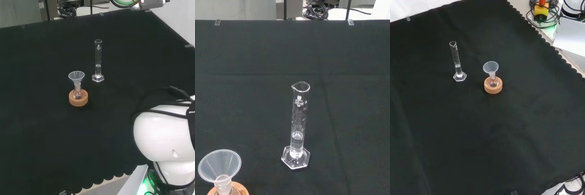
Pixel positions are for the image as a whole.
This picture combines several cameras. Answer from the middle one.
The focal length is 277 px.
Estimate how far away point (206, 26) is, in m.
1.005
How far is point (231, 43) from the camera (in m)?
0.922
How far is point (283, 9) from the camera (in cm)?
205.8
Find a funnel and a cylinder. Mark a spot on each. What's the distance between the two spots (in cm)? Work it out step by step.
Funnel: at (220, 166), depth ≈ 44.0 cm
Cylinder: at (297, 127), depth ≈ 51.3 cm
Offset across the image ≈ 13.6 cm
Depth offset = 51.3 - 44.0 = 7.3 cm
Total distance = sqrt(offset across the image^2 + depth offset^2) = sqrt(13.6^2 + 7.3^2) = 15.4 cm
